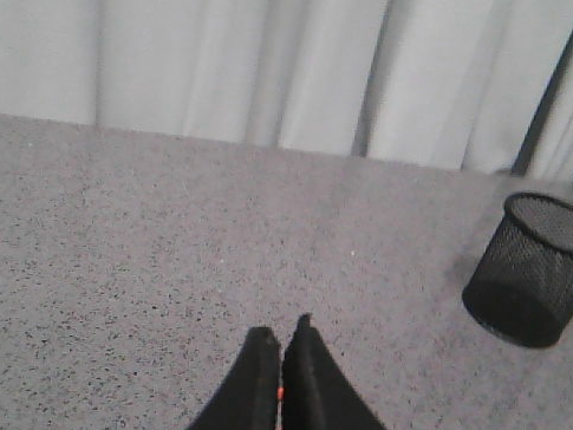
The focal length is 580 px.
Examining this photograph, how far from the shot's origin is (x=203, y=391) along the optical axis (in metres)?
0.353

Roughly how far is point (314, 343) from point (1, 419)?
26.8cm

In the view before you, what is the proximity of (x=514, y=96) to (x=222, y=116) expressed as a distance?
372mm

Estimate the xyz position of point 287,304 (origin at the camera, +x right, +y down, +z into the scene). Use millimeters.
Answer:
(1, 67, 437)

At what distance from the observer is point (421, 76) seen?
64.5 centimetres

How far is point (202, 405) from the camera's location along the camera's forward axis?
345mm

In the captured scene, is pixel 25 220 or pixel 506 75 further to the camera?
pixel 506 75

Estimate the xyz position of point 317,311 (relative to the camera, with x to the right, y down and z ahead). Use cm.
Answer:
(2.3, 7.2, 43.9)

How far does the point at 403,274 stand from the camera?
0.506 meters

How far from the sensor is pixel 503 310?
0.454 m

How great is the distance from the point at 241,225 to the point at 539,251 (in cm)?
23.8

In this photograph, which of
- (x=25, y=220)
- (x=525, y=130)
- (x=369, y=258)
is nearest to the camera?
(x=25, y=220)

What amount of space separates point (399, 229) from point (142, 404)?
0.318m

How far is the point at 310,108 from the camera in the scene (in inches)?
25.03

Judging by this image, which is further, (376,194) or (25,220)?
(376,194)

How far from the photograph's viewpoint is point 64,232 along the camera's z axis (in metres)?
0.443

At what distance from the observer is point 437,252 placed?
1.810 ft

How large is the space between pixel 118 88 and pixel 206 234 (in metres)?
0.212

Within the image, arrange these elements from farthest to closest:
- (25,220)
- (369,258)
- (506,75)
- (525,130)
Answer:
(525,130) → (506,75) → (369,258) → (25,220)

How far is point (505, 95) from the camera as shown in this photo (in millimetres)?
725

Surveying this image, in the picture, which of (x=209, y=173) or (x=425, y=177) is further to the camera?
(x=425, y=177)

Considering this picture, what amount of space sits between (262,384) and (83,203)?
0.423m

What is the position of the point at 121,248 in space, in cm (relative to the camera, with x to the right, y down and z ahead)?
(-12.6, 2.6, 44.4)
